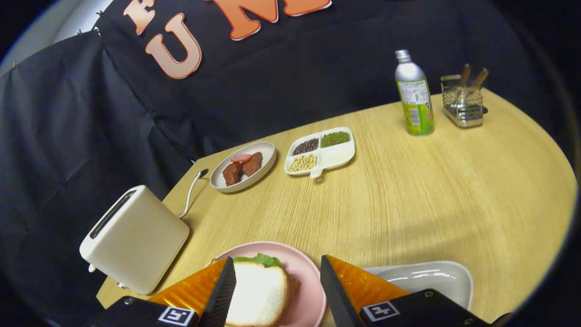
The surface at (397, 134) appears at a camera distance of 40 centimeters.
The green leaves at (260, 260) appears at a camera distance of 25 centimeters.
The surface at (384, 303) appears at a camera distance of 6 centimeters.
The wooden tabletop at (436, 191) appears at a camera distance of 25 centimeters.
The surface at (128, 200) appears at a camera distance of 29 centimeters.
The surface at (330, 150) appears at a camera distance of 43 centimeters.
